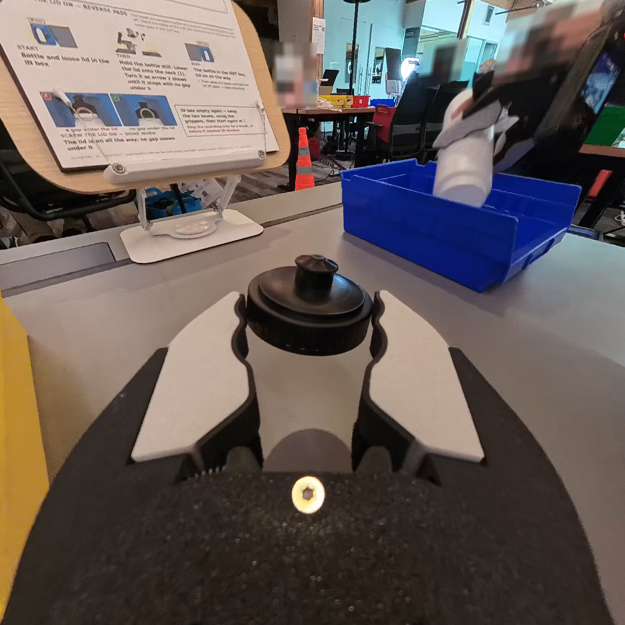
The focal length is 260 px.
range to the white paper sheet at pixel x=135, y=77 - 32.1 centimeters
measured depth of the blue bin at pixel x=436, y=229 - 34.9 centimeters
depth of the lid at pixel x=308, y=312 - 11.5 centimeters
